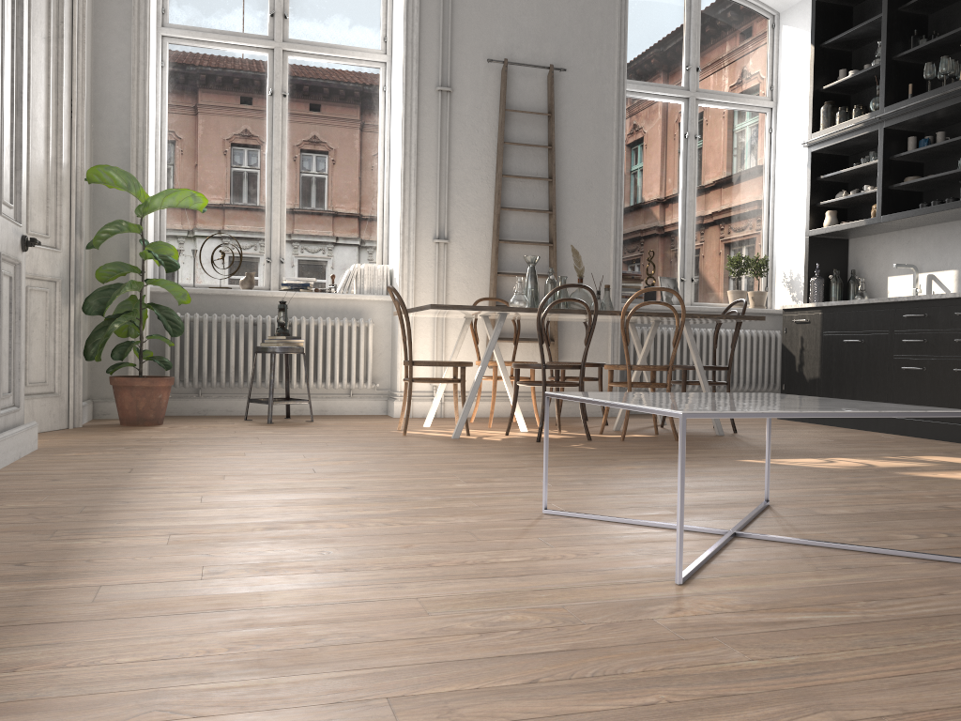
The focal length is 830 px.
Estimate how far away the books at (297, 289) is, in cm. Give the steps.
Edges: (280, 289), (313, 290)
Real span ≈ 25.7 cm
Apparent span = √((313 − 280)² + (290 − 289)²) = 33 px
Distance from the camera = focal length × real span / apparent span = 830 × 25.7 / 33 = 646.4 cm
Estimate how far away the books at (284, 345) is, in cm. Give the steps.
Edges: (259, 344), (304, 344)
Real span ≈ 32.1 cm
Apparent span = 304 − 259 = 45 px
Distance from the camera = focal length × real span / apparent span = 830 × 32.1 / 45 = 592.1 cm
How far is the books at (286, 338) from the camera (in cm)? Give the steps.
Edges: (265, 339), (302, 338)
Real span ≈ 26.5 cm
Apparent span = √((302 − 265)² + (339 − 338)²) = 37 px
Distance from the camera = focal length × real span / apparent span = 830 × 26.5 / 37 = 594.5 cm
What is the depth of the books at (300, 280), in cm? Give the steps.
Edges: (282, 280), (317, 280)
Real span ≈ 27.2 cm
Apparent span = 317 − 282 = 35 px
Distance from the camera = focal length × real span / apparent span = 830 × 27.2 / 35 = 645.0 cm
